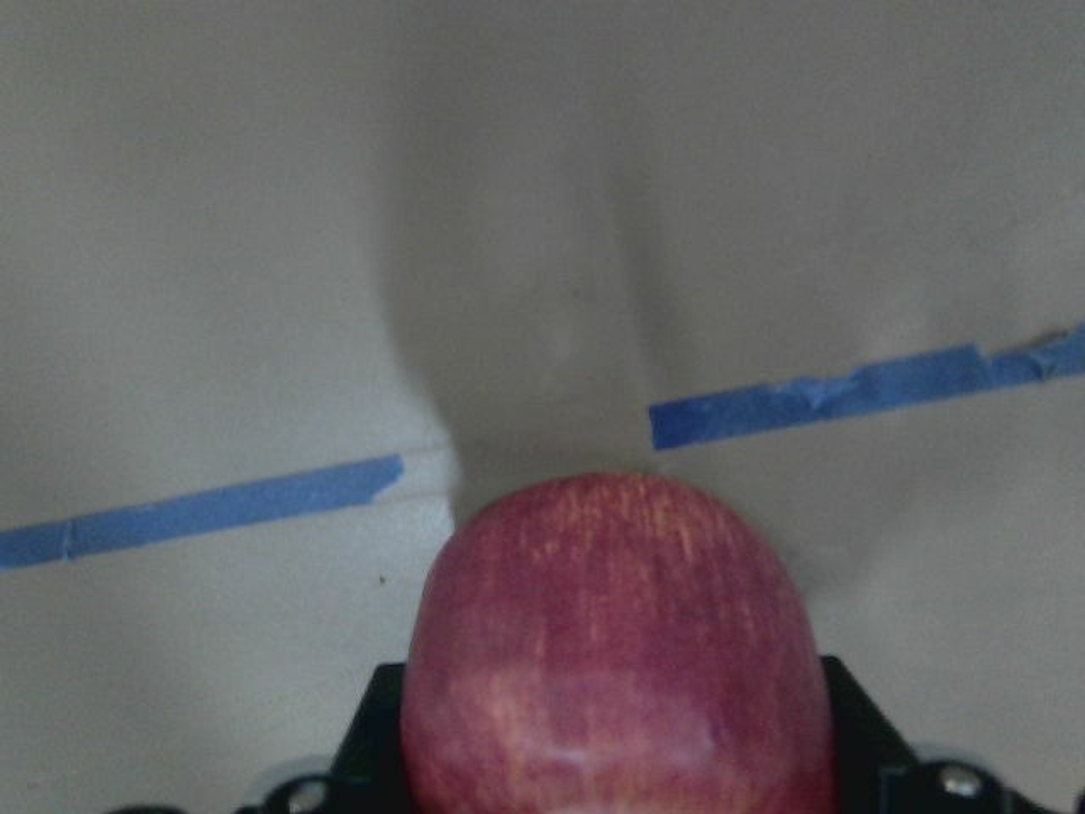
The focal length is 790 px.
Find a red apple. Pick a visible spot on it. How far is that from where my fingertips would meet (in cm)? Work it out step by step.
Where the fingertips would meet: pixel (604, 690), depth ≈ 16.0 cm
Red apple: pixel (617, 660), depth ≈ 11.6 cm
Forward = object depth − fingertip depth = 11.6 − 16.0 = -4.4 cm
Right of the fingertips ≈ -0.1 cm
Down from the fingertips ≈ -2.0 cm
Distance = √(forward² + right² + down²) = √((-4.4)² + (-0.1)² + (-2.0)²) = 4.8 cm
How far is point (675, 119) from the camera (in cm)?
12.7
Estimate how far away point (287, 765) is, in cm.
20.2
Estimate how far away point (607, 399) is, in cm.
14.9
